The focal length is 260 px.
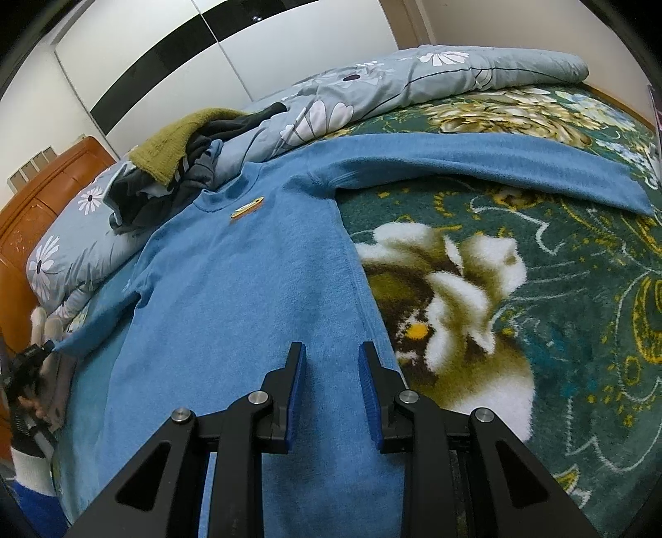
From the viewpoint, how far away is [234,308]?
195mm

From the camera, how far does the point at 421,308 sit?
135mm

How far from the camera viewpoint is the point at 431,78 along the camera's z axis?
0.985 feet

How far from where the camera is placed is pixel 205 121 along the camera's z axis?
38.4 cm

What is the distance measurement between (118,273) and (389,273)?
621 millimetres

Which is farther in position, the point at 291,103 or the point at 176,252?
the point at 291,103

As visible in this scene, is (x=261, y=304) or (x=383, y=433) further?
(x=261, y=304)

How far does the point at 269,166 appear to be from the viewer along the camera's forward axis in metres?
0.331

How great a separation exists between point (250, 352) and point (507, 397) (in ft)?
0.508

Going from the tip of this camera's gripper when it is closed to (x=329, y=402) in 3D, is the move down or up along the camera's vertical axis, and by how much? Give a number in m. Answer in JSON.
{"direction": "down", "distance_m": 0.023}

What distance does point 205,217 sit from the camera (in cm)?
34.0

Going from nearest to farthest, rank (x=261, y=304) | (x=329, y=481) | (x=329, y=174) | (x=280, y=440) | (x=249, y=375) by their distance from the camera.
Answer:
1. (x=280, y=440)
2. (x=329, y=481)
3. (x=249, y=375)
4. (x=261, y=304)
5. (x=329, y=174)

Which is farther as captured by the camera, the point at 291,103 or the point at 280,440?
the point at 291,103

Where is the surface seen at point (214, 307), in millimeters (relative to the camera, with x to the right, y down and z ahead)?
(-101, 20, 206)

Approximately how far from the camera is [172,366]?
184 millimetres

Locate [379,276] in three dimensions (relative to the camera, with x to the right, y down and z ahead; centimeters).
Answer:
(3.1, -0.5, 16.0)

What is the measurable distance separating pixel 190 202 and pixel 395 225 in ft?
1.342

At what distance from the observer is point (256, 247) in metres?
0.227

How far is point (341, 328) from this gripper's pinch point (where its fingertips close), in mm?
17

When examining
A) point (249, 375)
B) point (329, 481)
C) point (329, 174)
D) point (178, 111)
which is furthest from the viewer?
point (178, 111)

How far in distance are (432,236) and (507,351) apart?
0.303 ft

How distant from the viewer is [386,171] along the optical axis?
0.204 meters

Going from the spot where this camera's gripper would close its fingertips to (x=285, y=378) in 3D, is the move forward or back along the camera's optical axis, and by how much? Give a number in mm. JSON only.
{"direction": "back", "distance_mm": 36}

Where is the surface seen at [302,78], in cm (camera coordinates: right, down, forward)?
(-17.7, -132.0, 121.8)

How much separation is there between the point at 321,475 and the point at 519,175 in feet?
0.779

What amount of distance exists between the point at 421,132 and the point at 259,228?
9.03 inches

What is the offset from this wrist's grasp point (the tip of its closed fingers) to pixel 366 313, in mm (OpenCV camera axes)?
(19, -21, 10)
